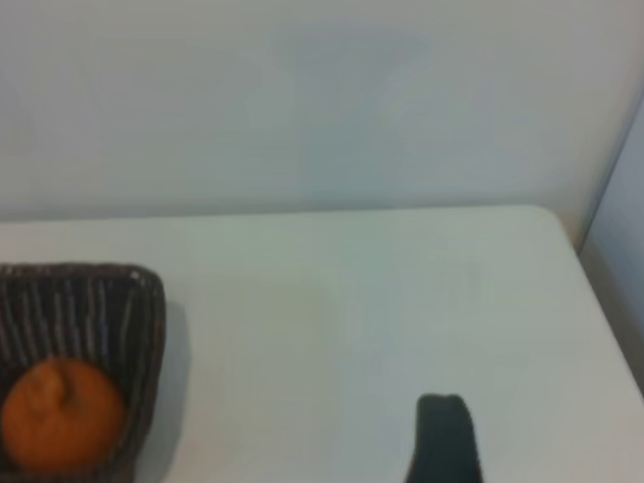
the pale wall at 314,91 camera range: 24.0 in
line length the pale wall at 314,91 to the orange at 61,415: 14.3 in
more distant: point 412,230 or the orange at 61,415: point 412,230
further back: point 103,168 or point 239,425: point 103,168
